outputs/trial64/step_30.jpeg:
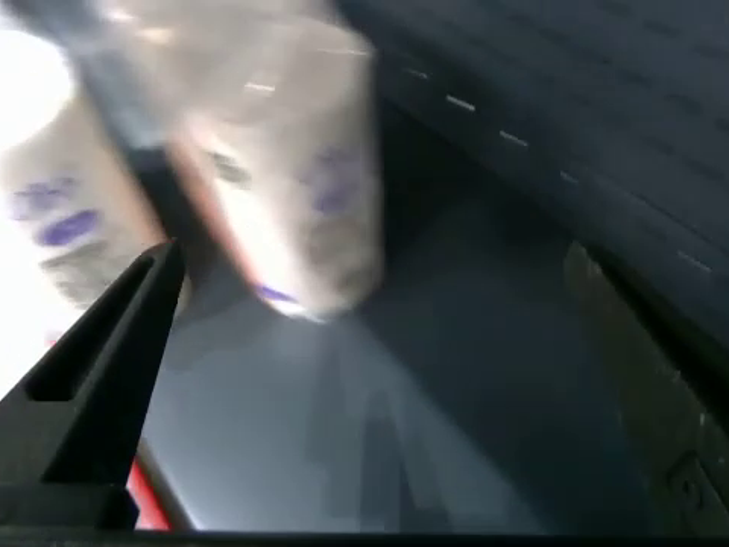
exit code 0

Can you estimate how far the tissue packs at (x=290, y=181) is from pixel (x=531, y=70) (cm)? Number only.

18.2

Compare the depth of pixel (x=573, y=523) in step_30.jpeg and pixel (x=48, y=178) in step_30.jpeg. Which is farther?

pixel (x=573, y=523) in step_30.jpeg

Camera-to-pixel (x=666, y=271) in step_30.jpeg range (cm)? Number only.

29.6

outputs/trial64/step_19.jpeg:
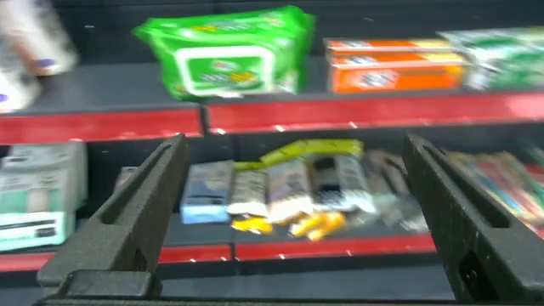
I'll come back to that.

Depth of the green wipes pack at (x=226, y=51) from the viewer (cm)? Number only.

33.9

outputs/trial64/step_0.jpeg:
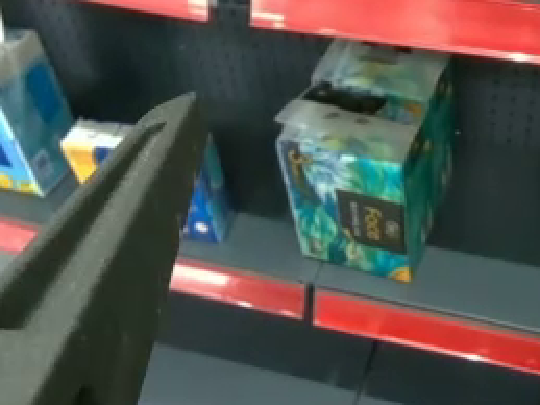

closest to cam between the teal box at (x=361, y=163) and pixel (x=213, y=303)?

teal box at (x=361, y=163)

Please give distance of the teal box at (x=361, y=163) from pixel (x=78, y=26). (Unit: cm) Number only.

47.9

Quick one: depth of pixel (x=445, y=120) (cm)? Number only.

72.9

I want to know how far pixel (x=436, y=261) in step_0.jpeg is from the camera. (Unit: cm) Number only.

73.5

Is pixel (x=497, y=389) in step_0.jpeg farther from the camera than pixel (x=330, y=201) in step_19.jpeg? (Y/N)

Y.

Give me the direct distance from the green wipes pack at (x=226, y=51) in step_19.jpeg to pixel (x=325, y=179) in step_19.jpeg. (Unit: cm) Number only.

44.5

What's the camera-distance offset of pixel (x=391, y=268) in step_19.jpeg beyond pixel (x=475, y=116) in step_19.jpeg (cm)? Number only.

56.1

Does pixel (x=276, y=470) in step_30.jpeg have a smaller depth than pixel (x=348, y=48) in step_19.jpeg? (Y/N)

Y.

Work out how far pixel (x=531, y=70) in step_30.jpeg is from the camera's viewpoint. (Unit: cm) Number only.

30.3

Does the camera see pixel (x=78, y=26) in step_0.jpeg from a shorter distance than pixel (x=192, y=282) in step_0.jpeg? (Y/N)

N.

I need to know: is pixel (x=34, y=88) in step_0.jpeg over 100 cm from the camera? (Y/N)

N.

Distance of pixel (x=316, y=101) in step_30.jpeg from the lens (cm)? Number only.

19.9

